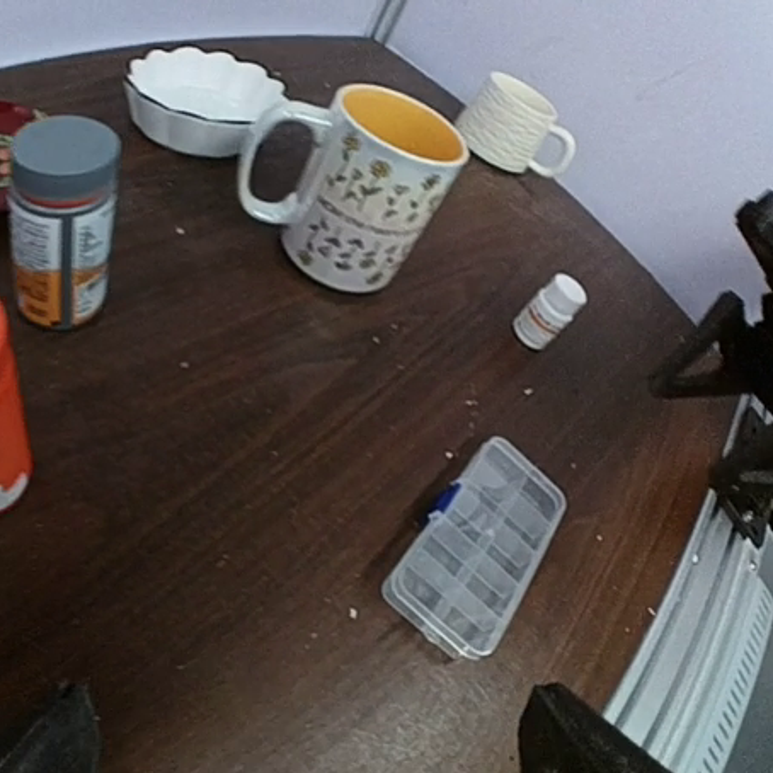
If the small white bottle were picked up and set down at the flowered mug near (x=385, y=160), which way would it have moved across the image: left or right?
left
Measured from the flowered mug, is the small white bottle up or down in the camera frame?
down
